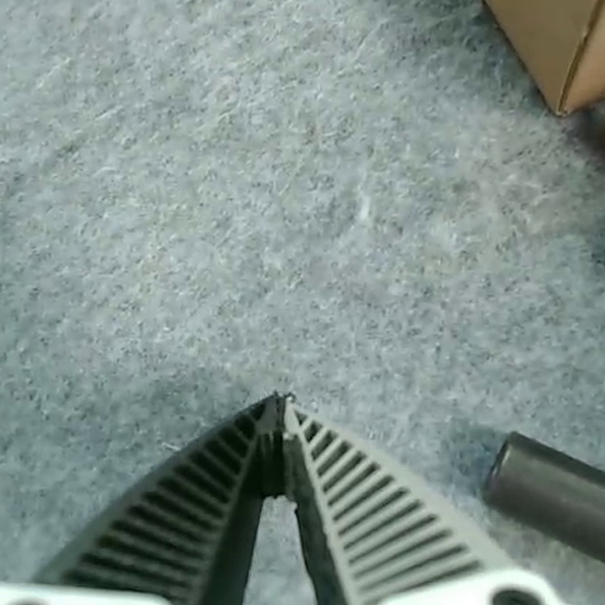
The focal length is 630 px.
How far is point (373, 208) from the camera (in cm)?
17.0
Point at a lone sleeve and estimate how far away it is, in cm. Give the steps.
Location: (576, 503)
Endpoints: (560, 540), (593, 467)
Span in pixels = sqrt((593 - 560)^2 + (540 - 467)^2) = 80 px
Actual span: about 1.7 cm
Distance from the camera = focal length * actual span / span in pixels = 630 * 1.7 / 80 = 13.4 cm
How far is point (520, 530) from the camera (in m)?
0.15
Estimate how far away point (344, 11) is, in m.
0.18
